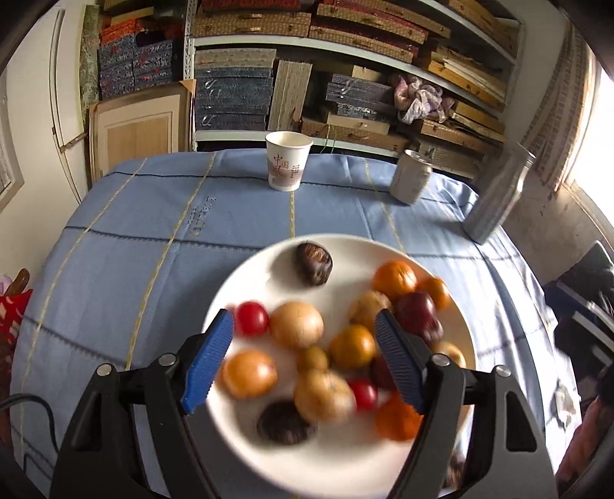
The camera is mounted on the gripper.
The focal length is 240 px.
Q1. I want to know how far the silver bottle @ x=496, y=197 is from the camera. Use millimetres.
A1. Seen from the camera, the silver bottle @ x=496, y=197 lies at a depth of 306 mm.

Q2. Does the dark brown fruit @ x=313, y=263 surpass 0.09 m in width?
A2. No.

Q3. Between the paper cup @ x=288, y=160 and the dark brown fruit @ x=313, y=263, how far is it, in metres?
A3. Measured in 3D, the distance from the dark brown fruit @ x=313, y=263 to the paper cup @ x=288, y=160 is 0.18 m.

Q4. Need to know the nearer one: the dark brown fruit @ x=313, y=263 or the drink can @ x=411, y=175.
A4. For the dark brown fruit @ x=313, y=263 versus the drink can @ x=411, y=175, closer to the camera is the dark brown fruit.

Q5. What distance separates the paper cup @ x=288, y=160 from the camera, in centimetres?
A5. Looking through the camera, the paper cup @ x=288, y=160 is about 33 cm away.

